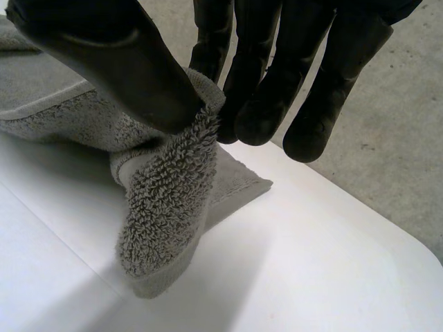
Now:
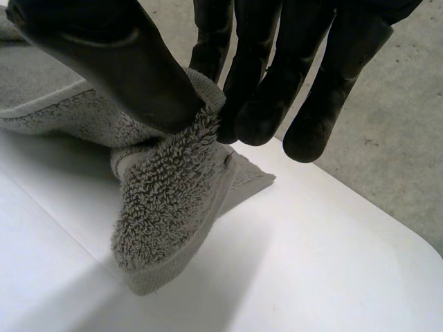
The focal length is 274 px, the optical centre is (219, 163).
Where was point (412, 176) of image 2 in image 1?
[409, 179]
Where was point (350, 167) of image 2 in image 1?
[347, 172]
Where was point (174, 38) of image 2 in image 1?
[171, 44]
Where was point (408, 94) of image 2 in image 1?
[403, 99]
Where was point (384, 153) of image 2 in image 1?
[380, 157]
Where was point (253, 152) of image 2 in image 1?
[249, 158]
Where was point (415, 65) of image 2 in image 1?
[409, 70]
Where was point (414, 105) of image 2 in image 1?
[409, 110]
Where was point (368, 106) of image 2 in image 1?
[364, 110]
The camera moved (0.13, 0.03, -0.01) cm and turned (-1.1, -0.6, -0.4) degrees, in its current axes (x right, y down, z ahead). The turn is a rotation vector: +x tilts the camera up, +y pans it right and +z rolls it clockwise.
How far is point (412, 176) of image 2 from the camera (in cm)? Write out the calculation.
Match in image 1: (409, 179)
Lens distortion: small
With the camera's turn undone = (409, 179) rotated by (1.1, 0.6, 0.4) degrees = (413, 175)
Parallax in x = 413 − 412 = 1 px, too small to triangulate
Depth ≈ 56.0 cm
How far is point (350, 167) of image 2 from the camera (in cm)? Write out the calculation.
Match in image 1: (347, 172)
Lens distortion: small
With the camera's turn undone = (347, 172) rotated by (1.1, 0.6, 0.4) degrees = (350, 168)
Parallax in y = 168 − 167 = 1 px, too small to triangulate
Depth ≈ 60.6 cm
